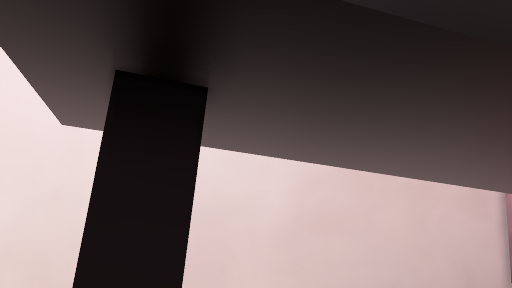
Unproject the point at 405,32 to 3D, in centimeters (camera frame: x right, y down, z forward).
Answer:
(6.8, -5.0, 17.1)

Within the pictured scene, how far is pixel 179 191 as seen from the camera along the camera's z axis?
237 millimetres

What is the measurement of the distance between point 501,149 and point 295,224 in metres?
0.643

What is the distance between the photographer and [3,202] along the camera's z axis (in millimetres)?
772

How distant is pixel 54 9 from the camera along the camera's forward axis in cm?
18.0

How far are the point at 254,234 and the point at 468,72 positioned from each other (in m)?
0.754

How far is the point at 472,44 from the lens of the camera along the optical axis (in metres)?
0.176

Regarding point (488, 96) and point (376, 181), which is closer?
point (488, 96)

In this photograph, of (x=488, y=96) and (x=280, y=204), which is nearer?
(x=488, y=96)

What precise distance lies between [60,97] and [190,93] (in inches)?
5.01

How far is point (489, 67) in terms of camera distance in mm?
195

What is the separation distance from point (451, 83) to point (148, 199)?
19.1 centimetres

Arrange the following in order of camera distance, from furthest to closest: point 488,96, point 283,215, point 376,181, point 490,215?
point 490,215 → point 376,181 → point 283,215 → point 488,96

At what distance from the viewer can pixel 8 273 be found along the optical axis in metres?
0.749

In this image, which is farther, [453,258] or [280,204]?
[453,258]

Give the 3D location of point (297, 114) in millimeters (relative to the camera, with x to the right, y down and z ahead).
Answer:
(32, -23, 294)

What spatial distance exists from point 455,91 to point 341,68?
0.074 meters

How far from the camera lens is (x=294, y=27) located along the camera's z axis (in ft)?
0.576

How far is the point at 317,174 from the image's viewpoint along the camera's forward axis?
0.981 meters

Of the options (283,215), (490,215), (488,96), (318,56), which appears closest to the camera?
(318,56)

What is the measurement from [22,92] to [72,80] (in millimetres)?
677

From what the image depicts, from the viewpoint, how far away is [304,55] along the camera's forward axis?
7.91 inches

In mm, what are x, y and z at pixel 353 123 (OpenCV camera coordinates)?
(78, -16, 303)
